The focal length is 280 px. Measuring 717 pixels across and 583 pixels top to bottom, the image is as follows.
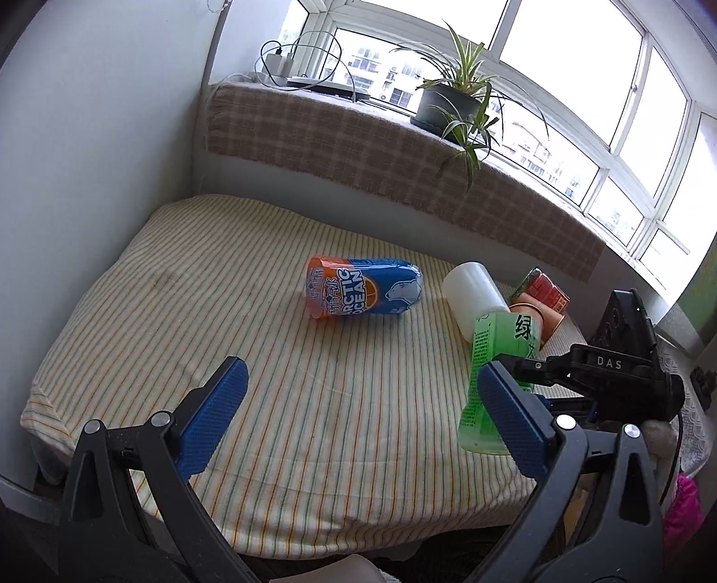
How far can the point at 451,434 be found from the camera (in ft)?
0.797

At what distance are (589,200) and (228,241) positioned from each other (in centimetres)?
177.5

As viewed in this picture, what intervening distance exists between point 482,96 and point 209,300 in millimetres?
630

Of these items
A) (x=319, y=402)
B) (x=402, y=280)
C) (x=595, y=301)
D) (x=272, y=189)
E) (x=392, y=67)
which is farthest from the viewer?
(x=392, y=67)

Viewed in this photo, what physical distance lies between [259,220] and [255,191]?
0.107 meters

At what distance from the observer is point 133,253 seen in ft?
0.875

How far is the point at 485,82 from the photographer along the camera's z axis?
1.205 feet

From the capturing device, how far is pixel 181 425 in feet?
0.206

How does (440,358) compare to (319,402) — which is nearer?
(319,402)

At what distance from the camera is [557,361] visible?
158mm

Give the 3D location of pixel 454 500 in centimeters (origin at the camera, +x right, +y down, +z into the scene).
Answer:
(8.5, 18.6, 18.7)

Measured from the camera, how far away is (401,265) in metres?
0.313

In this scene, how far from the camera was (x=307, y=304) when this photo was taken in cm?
30.7

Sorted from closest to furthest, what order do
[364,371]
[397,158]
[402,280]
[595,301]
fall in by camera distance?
[364,371], [402,280], [397,158], [595,301]

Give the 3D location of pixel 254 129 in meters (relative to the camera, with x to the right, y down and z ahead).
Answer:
(-0.181, -0.279, 0.402)

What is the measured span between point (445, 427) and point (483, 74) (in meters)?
1.289

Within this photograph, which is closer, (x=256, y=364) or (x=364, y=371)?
(x=256, y=364)

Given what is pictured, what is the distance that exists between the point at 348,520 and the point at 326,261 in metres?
0.236

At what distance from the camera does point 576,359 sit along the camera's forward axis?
0.141 meters

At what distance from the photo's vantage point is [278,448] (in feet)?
0.617

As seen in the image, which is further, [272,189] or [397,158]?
[272,189]

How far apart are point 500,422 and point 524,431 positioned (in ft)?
0.052

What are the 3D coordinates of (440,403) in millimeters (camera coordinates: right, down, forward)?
(86, 118, 269)
